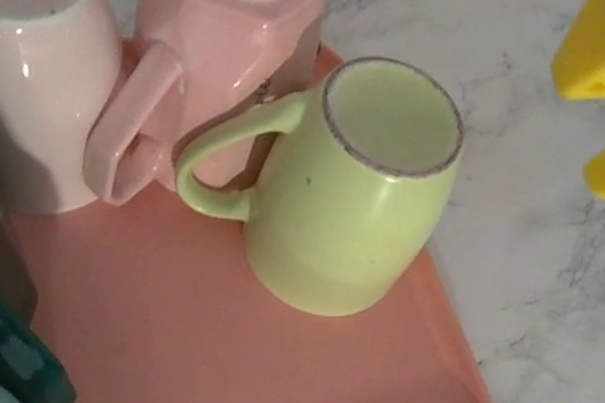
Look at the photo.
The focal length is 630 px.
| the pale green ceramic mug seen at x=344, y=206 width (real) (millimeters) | 116 |
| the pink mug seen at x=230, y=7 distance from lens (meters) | 0.228 |
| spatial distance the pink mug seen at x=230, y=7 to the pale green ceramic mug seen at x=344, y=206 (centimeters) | 8.4 |
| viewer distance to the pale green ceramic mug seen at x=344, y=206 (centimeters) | 23.0 |
